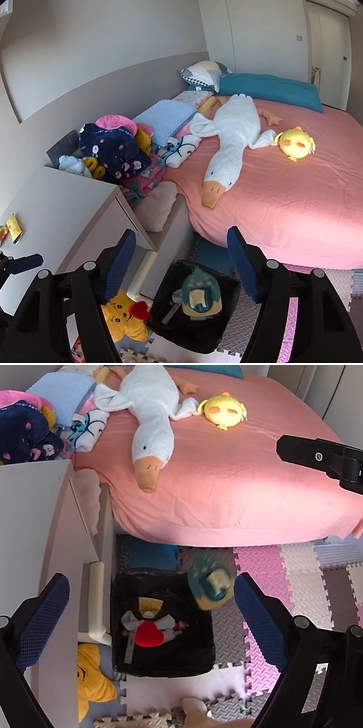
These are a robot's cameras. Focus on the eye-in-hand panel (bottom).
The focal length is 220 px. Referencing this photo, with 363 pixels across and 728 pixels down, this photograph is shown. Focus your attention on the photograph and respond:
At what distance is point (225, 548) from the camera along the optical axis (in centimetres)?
112.1

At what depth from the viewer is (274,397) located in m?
1.262

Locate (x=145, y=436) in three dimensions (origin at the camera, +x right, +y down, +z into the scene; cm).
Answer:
(-10.6, -34.3, 62.3)

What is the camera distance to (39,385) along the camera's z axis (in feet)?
1.901

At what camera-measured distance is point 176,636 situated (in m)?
0.840

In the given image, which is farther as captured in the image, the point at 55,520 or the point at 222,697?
the point at 222,697

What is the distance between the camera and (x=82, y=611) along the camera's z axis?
469 mm

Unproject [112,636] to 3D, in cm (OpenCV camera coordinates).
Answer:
(-21.0, 29.6, 64.7)

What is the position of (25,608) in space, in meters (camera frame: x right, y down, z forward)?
(-0.064, 0.028, 0.073)

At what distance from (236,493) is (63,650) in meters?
0.730

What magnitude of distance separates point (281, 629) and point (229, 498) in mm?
760

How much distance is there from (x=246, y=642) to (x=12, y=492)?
1.000 m

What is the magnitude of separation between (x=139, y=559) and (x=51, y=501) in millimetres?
801

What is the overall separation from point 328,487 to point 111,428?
1.006 meters

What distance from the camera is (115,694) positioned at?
2.330 ft

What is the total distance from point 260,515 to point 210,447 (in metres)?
0.353

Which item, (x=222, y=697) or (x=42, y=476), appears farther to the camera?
(x=222, y=697)

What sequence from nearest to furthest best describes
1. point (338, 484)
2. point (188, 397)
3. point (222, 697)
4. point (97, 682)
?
point (97, 682), point (222, 697), point (338, 484), point (188, 397)

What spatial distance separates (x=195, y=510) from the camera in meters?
0.818

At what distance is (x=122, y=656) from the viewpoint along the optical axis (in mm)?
750

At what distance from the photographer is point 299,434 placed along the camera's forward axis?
101.3 centimetres

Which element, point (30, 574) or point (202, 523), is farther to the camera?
point (202, 523)

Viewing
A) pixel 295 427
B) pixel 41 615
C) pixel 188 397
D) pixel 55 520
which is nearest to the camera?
pixel 41 615
